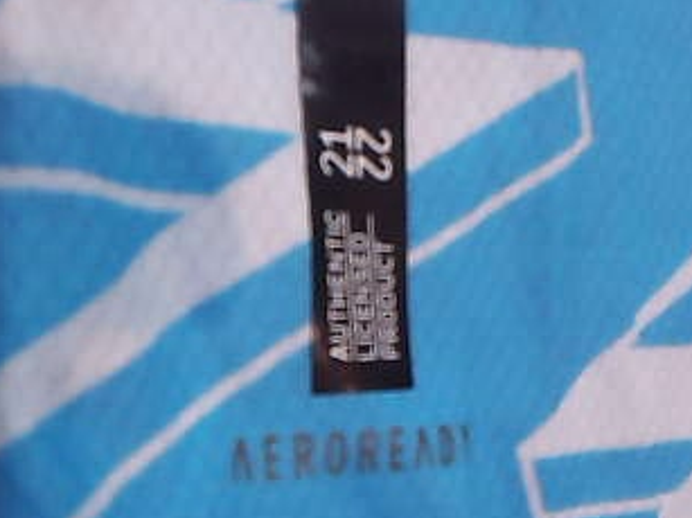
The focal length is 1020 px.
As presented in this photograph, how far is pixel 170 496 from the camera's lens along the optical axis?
11.4 centimetres

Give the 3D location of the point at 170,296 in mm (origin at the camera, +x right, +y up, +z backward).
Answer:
(-20, -4, -116)

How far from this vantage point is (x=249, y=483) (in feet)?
0.391

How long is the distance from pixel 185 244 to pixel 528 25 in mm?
60

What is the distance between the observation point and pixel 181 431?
0.115 metres

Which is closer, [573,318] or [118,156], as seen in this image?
[118,156]

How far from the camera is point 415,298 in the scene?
0.133 meters

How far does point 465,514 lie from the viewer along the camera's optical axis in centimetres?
13.6

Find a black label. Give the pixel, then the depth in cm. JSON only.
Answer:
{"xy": [352, 152], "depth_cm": 12.9}

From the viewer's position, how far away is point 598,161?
5.98 inches

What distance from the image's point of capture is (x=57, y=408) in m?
0.108

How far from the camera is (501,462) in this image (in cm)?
14.0

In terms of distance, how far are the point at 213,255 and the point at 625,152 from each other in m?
0.069

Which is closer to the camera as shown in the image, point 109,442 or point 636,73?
point 109,442

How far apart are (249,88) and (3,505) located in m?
0.054

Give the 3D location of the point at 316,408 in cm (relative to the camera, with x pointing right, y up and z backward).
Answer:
(-0.4, -1.8, -12.5)

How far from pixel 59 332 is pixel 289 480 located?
33 millimetres
